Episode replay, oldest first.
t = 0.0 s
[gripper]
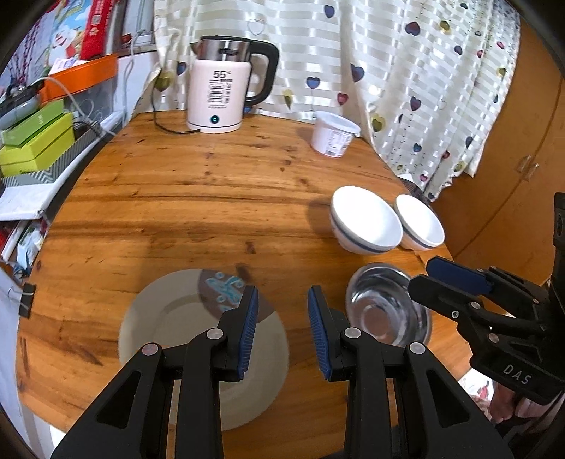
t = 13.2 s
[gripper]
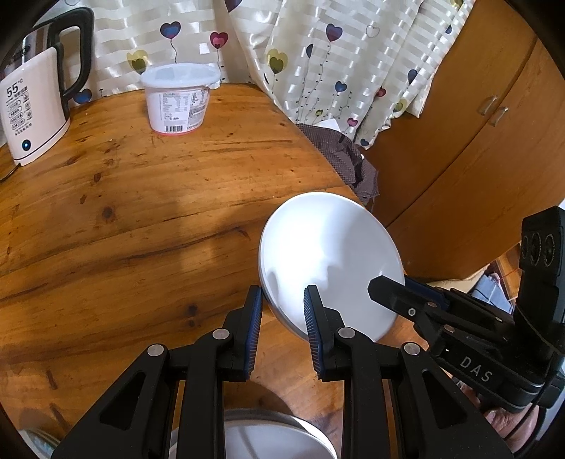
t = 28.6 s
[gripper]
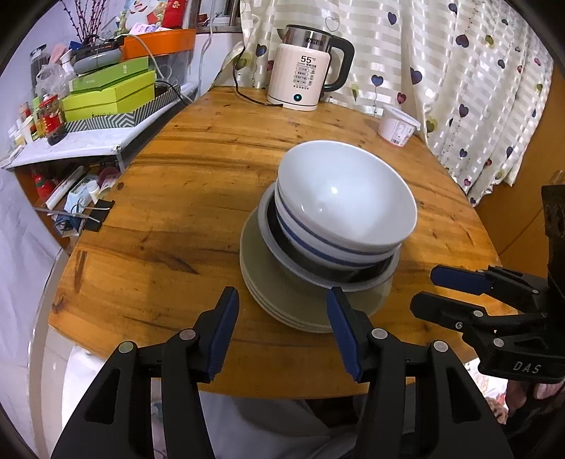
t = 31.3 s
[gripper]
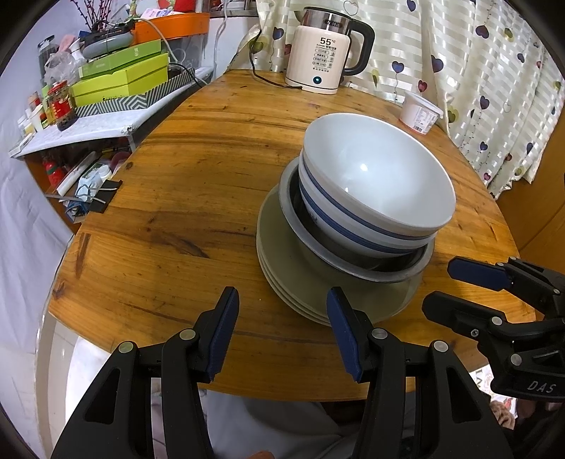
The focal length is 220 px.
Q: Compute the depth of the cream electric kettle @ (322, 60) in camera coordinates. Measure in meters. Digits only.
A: 0.380
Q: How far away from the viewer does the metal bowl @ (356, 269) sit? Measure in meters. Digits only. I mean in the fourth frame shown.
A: 0.115
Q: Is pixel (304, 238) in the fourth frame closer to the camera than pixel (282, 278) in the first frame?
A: yes
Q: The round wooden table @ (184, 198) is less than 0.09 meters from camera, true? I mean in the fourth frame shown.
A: no
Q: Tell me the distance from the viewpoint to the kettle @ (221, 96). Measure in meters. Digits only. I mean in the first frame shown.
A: 0.388
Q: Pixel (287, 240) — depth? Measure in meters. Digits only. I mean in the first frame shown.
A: 0.295
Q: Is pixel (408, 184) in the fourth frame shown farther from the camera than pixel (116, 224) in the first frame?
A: no
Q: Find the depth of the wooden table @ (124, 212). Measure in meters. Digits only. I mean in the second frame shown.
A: 0.183
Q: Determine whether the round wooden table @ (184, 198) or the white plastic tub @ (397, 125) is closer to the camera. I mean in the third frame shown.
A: round wooden table
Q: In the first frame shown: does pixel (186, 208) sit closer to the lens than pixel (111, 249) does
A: no
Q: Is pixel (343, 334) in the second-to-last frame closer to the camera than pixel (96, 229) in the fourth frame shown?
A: yes
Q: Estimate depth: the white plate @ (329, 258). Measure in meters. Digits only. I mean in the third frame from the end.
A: 0.179
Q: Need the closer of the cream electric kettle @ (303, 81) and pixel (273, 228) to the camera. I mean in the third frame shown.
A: pixel (273, 228)
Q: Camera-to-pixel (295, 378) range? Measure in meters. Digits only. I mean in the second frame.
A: 0.157
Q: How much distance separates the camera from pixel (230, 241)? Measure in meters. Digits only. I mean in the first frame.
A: 0.270
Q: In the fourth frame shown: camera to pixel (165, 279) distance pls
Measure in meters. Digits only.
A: 0.160
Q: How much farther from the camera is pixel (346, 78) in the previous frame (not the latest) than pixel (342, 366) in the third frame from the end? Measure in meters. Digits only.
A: 0.408
